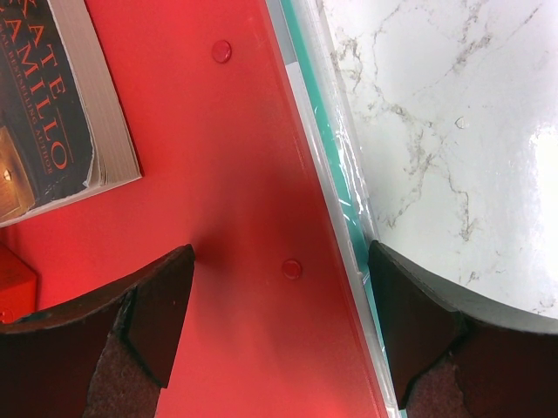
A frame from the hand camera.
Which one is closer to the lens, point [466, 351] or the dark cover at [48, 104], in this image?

point [466, 351]

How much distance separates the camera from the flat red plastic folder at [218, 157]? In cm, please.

15.1cm

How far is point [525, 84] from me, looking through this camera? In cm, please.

13.1cm

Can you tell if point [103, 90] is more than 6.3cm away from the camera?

yes

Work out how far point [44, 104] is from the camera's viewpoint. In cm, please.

15.1cm

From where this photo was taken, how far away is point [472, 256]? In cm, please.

14.8cm

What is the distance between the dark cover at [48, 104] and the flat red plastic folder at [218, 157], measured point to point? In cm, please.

7.9cm

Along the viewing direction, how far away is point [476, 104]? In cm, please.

13.7cm

